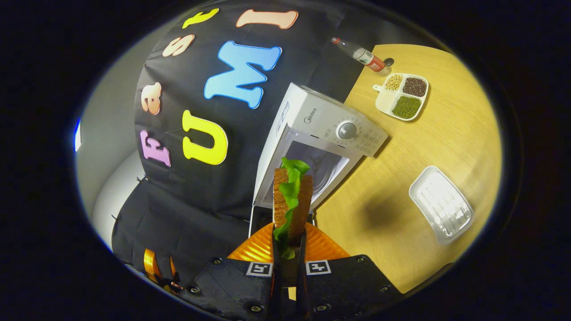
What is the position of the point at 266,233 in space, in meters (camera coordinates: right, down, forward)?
(-0.016, 0.064, 0.102)

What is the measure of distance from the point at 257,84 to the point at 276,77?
86 millimetres

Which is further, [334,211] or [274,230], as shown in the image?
[334,211]

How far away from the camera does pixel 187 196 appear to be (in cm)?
84.8

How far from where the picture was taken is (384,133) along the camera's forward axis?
267mm

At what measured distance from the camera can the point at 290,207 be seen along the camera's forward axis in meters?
0.100

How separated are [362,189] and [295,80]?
1.700ft

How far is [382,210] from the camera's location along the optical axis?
0.858 feet

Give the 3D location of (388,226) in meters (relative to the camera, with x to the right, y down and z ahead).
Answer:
(0.227, 0.159, 0.225)

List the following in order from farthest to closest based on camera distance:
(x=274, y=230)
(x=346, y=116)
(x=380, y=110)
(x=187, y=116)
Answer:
1. (x=187, y=116)
2. (x=380, y=110)
3. (x=346, y=116)
4. (x=274, y=230)

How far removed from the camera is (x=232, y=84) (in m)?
0.494

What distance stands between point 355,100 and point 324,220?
53.6 centimetres

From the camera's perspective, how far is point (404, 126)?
24.2cm

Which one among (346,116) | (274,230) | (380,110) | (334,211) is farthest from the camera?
(334,211)

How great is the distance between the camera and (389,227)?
222 millimetres

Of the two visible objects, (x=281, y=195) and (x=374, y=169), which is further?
(x=374, y=169)

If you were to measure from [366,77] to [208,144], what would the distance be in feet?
2.680

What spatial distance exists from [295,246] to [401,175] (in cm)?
28.7

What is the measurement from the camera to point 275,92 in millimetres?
527

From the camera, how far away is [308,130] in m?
0.261

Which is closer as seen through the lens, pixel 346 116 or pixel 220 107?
pixel 346 116

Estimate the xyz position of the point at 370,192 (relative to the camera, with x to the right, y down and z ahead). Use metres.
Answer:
(0.219, 0.085, 0.319)

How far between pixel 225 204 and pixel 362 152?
2.891 ft
